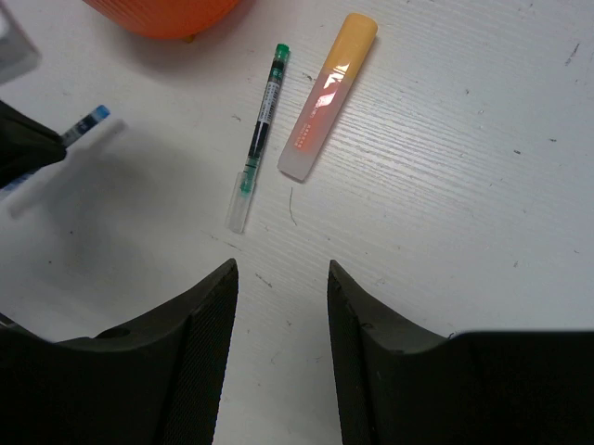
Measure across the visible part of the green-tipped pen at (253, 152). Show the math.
Actual size: about 14.4 cm
Edges: (233, 232), (282, 43)
Size in the image = sqrt((282 - 233)^2 + (232 - 43)^2) = 195 px
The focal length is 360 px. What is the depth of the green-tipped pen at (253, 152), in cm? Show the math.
Distance from the camera = focal length * actual size / size in the image = 360 * 14.4 / 195 = 26.6 cm
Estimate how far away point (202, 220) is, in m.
0.29
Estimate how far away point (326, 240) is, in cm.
26.5
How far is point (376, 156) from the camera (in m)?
0.26
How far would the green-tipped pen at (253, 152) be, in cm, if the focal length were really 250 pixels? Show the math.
Distance from the camera = focal length * actual size / size in the image = 250 * 14.4 / 195 = 18.5 cm
